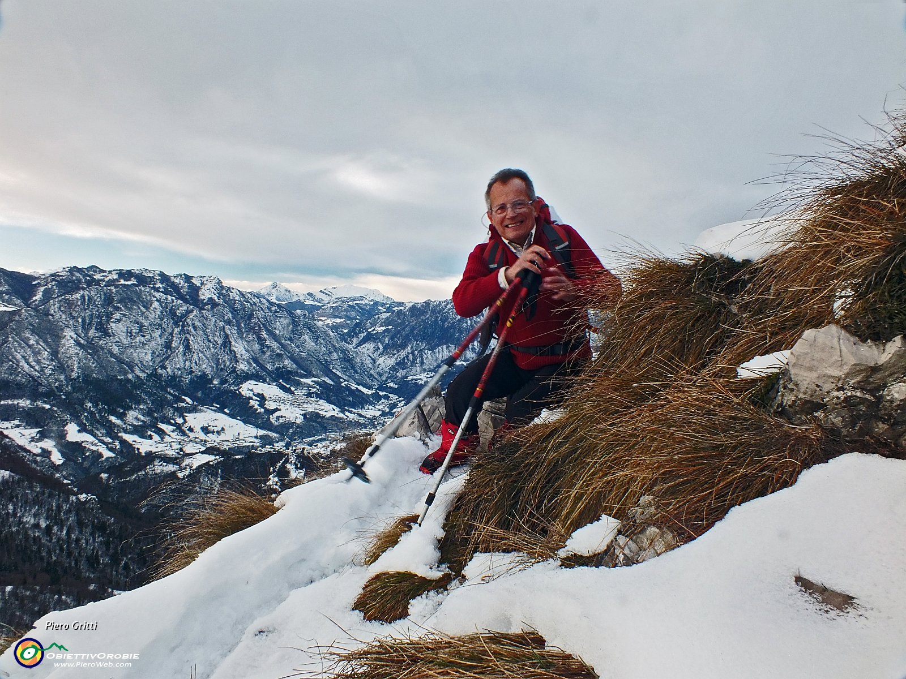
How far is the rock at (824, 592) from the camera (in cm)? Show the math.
Edge pixels: (794, 580), (853, 603)
True size ≈ 23.4 cm
Apparent size = √((853 − 794)² + (603 − 580)²) = 63 px
Focal length ≈ 440 px
Distance from the camera = focal length × true size / apparent size = 440 × 23.4 / 63 = 163.4 cm
